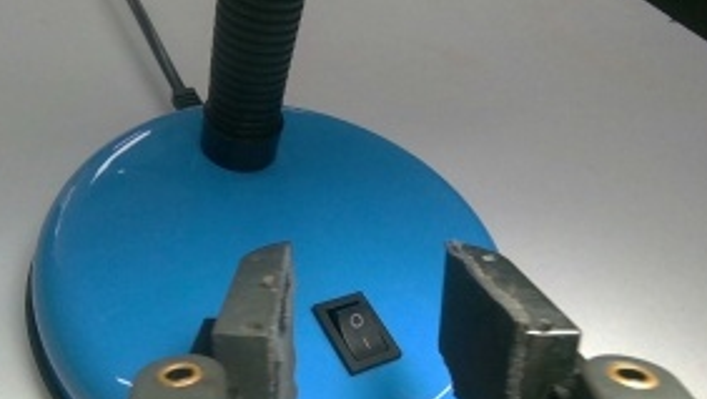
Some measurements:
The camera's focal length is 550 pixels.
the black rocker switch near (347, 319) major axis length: 0.8 in
